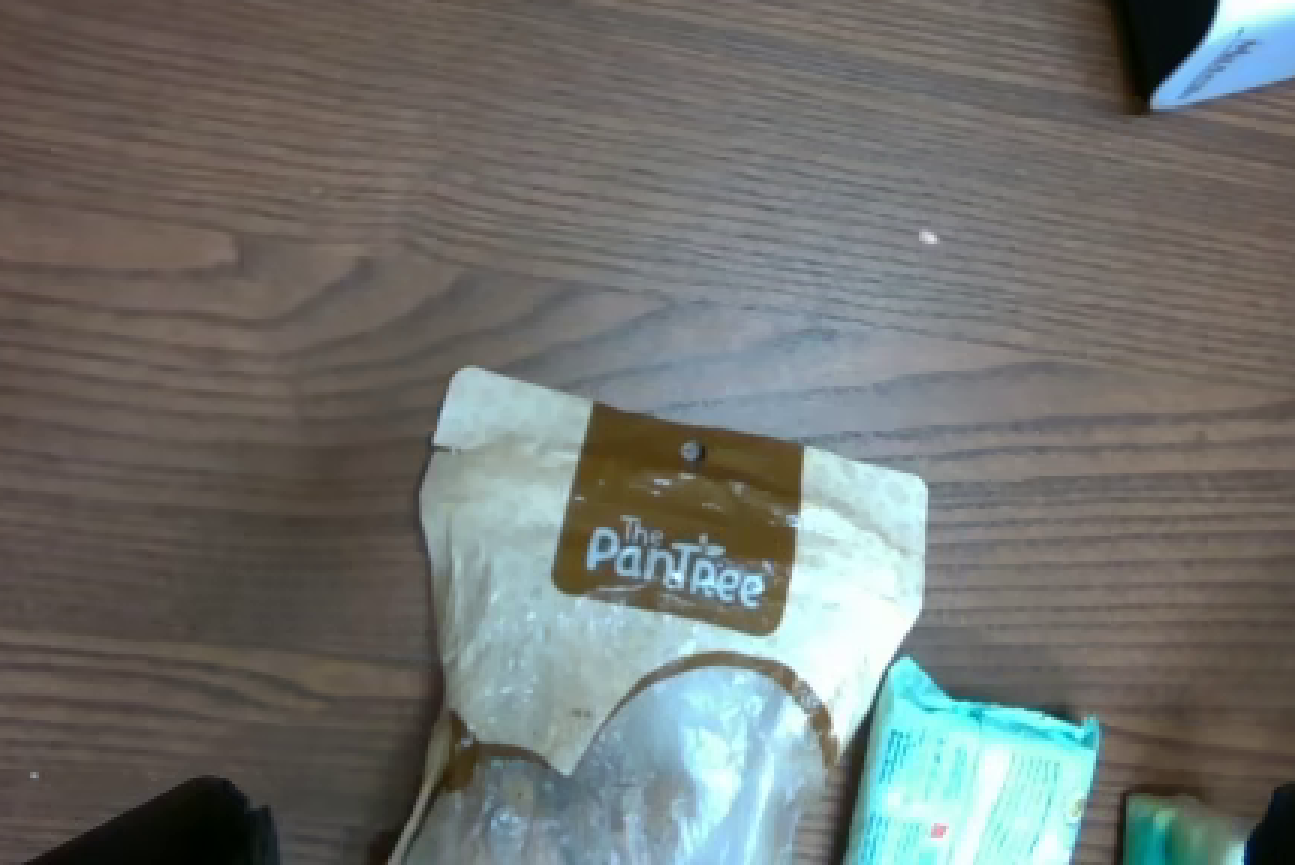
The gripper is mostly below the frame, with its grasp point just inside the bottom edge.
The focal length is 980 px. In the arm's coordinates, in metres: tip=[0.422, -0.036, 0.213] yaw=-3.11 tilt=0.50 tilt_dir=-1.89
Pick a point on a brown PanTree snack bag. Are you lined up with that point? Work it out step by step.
Brown PanTree snack bag: pixel (682, 565)
Where the gripper would land: (604, 618)
Gap right in the picture ~ 0.022 m
Gap up in the picture ~ 0.015 m
Picture right, in the arm's axes = (cos(yaw), sin(yaw)) = (cos(-3.11), sin(-3.11)) = (-1.000, -0.032)
Picture up, in the arm's axes = (-sin(yaw), cos(yaw)) = (0.032, -1.000)
Move = gap right * picture right + gap up * picture up = 0.022 * (-1.000, -0.032) + 0.015 * (0.032, -1.000) = (-0.022, -0.016) m
Target = tip + move = (0.422, -0.036) + (-0.022, -0.016) = (0.400, -0.052) m
Distance to move = sqrt((-0.022)**2 + (-0.016)**2) = 0.027 m
Lined up (within 0.02 m)? 0.027 >= 0.02, so no
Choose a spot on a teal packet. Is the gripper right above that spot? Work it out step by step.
Teal packet: pixel (977, 782)
Where the gripper would land: (604, 618)
Gap right in the picture ~ 0.116 m
Gap up in the picture ~ -0.053 m
Picture right, in the arm's axes = (cos(yaw), sin(yaw)) = (cos(-3.11), sin(-3.11)) = (-1.000, -0.032)
Picture up, in the arm's axes = (-sin(yaw), cos(yaw)) = (0.032, -1.000)
Move = gap right * picture right + gap up * picture up = 0.116 * (-1.000, -0.032) + (-0.053) * (0.032, -1.000) = (-0.118, 0.049) m
Target = tip + move = (0.422, -0.036) + (-0.118, 0.049) = (0.304, 0.013) m
Distance to move = sqrt((-0.118)**2 + 0.049**2) = 0.128 m
Lined up (within 0.02 m)? 0.128 >= 0.02, so no
